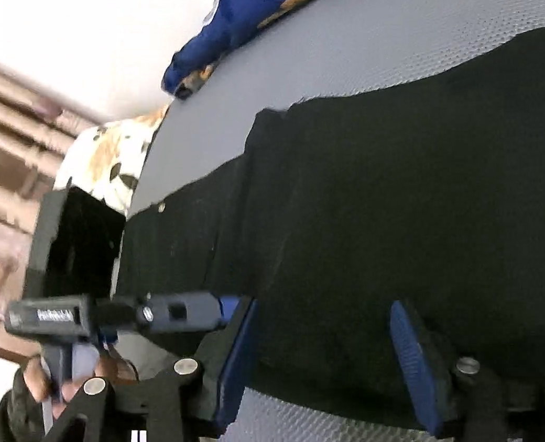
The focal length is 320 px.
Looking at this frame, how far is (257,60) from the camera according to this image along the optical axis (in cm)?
45.0

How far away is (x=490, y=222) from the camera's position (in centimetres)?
12.4

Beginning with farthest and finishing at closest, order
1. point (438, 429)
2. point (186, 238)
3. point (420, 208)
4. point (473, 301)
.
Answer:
point (186, 238) → point (420, 208) → point (473, 301) → point (438, 429)

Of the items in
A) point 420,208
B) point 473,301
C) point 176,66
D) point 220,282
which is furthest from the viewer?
point 176,66

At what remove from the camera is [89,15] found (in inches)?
24.12

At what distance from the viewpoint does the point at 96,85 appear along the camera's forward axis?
0.893 metres

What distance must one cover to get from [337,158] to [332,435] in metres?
0.175

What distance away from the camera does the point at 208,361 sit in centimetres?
7.9

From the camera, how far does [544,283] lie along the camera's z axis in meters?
0.094

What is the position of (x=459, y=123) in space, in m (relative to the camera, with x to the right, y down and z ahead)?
(0.101, -0.054, 0.151)

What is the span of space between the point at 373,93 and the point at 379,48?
71 millimetres

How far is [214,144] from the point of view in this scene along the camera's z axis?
0.437 m

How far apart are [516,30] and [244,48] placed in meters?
0.475

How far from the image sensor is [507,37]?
151 millimetres

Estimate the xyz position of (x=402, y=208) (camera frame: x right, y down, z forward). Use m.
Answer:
(0.068, -0.007, 0.163)

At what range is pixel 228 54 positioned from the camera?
1.934 ft

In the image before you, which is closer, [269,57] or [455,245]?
[455,245]

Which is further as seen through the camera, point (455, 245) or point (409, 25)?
point (409, 25)

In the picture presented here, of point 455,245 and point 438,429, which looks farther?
point 455,245

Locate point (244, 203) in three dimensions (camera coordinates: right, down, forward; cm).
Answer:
(-2.5, -1.5, 28.3)

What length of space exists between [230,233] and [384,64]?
7.67 inches

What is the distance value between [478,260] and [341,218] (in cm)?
8.6

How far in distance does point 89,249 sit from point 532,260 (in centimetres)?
26.9
